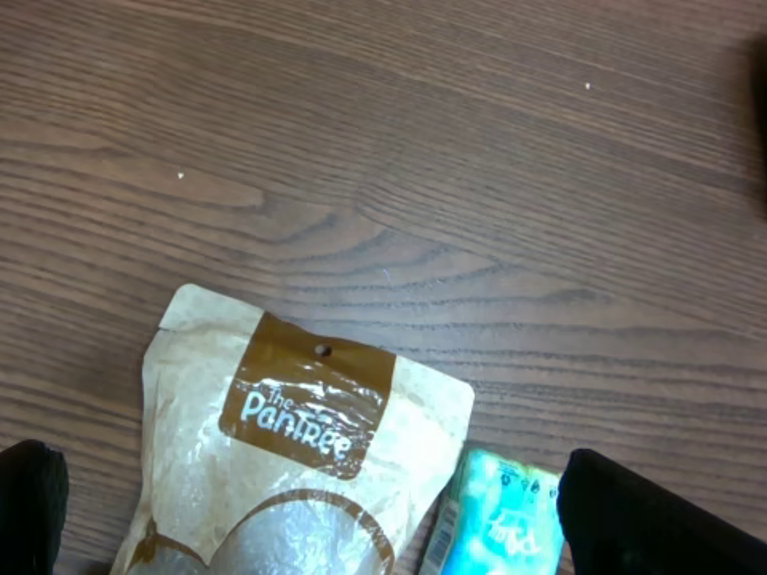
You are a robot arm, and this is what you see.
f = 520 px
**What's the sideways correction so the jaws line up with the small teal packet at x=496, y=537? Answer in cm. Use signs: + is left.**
-8.4

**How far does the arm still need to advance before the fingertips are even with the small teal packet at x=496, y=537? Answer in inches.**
3.4

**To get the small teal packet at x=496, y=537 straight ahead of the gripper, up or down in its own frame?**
down

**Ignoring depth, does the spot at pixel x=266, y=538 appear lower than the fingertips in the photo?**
yes

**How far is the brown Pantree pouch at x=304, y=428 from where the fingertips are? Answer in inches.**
5.4

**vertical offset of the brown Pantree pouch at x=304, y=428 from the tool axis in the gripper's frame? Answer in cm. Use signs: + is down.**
8.4

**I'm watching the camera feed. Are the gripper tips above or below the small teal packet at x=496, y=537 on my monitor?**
above

